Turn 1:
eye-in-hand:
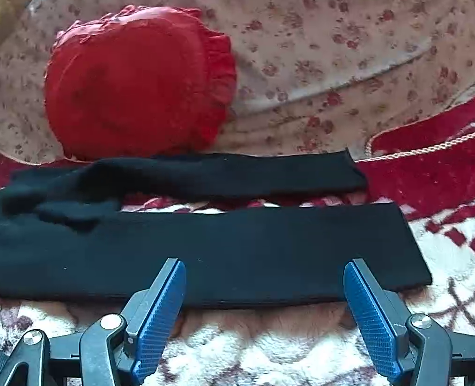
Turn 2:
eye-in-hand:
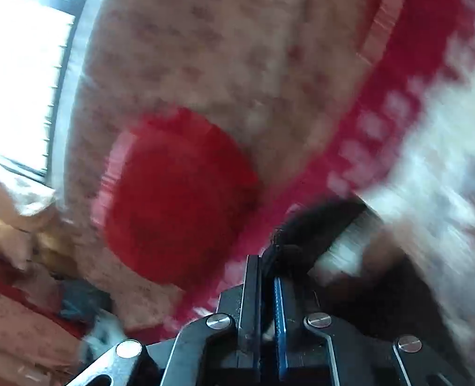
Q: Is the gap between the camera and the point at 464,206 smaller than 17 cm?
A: yes
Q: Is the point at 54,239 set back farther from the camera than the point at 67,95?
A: yes
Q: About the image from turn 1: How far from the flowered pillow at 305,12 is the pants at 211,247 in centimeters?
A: about 47.1 cm
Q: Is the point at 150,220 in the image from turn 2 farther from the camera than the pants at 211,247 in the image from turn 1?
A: yes
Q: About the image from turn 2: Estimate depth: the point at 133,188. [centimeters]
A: about 50.4 cm
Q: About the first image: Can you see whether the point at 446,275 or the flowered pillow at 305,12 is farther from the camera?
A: the flowered pillow at 305,12
